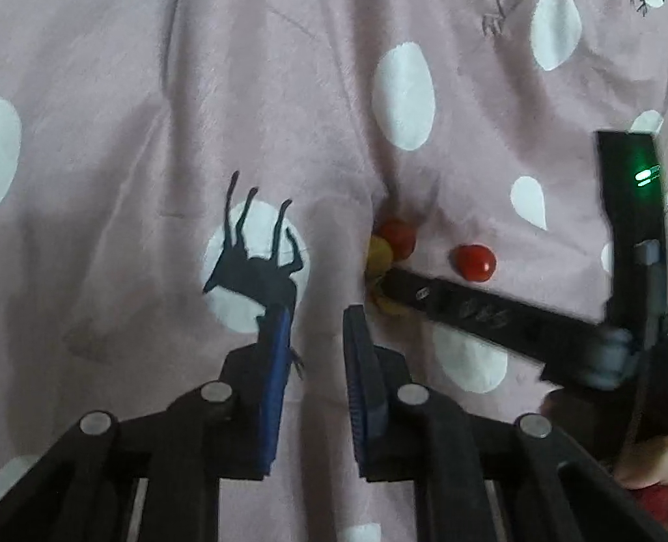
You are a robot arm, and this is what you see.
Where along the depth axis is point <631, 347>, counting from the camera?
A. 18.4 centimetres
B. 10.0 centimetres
B. 10.0 centimetres
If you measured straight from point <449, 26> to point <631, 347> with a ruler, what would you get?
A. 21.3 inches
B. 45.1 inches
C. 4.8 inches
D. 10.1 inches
D. 10.1 inches
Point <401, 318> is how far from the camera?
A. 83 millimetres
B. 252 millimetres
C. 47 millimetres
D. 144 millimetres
B. 252 millimetres
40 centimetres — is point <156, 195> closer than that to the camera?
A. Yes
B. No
A. Yes
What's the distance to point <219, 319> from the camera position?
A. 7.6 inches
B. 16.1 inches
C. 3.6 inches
A. 7.6 inches
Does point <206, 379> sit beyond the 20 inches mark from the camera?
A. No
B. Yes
A. No
